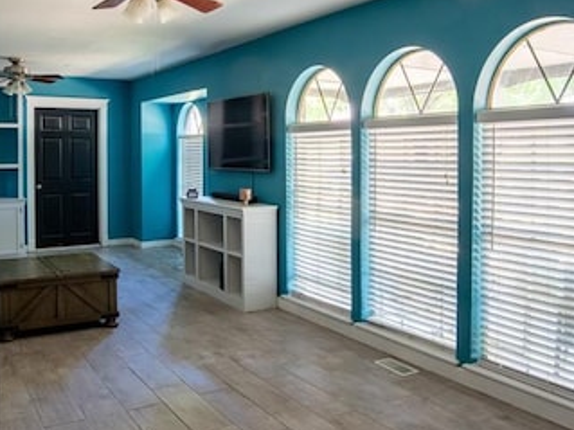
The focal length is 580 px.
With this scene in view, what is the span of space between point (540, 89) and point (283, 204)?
2619 millimetres

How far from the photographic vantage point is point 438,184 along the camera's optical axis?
389 centimetres

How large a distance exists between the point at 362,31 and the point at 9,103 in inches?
226

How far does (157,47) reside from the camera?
19.6ft

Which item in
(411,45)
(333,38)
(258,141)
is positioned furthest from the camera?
(258,141)

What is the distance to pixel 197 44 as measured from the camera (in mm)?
5810

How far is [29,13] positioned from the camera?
4.41m

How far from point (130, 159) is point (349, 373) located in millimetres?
6005

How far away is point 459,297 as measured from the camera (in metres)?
3.72

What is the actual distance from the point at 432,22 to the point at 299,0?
1.01 m

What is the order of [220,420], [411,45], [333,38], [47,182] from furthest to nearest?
[47,182] → [333,38] → [411,45] → [220,420]

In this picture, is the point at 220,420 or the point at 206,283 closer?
the point at 220,420

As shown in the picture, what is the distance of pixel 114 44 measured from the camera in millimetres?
5727

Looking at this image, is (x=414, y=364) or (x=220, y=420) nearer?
(x=220, y=420)

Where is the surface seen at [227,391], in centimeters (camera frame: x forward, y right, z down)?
(359, -36, 104)

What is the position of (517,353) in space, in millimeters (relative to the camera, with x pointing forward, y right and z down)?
(3496, 1325, 785)

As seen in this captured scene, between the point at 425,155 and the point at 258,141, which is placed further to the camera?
the point at 258,141

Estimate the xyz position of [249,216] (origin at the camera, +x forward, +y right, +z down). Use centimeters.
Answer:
(529, -34, 0)

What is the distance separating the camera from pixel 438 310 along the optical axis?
3.98m

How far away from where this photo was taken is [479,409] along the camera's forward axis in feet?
11.0

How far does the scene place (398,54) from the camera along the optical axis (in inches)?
163

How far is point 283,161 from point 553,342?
2809mm

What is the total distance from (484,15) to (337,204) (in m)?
1.94
